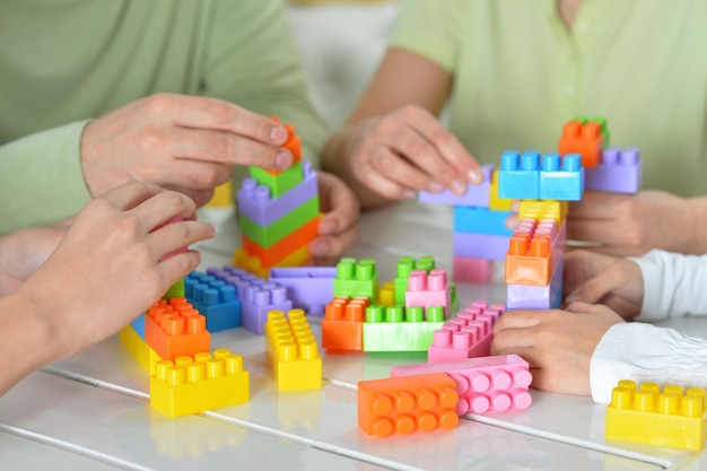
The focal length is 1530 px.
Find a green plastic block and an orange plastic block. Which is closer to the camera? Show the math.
Green plastic block: pixel (401, 328), depth ≈ 108.7 cm
Orange plastic block: pixel (407, 404), depth ≈ 95.8 cm
Comparison: 95.8 < 108.7
Closer to the camera: orange plastic block
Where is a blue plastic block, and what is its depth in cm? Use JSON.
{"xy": [520, 175], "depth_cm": 112.0}
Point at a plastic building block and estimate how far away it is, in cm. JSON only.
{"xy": [482, 382], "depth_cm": 98.7}
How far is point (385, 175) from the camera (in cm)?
135.1
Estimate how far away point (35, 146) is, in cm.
123.7
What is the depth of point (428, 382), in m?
0.975
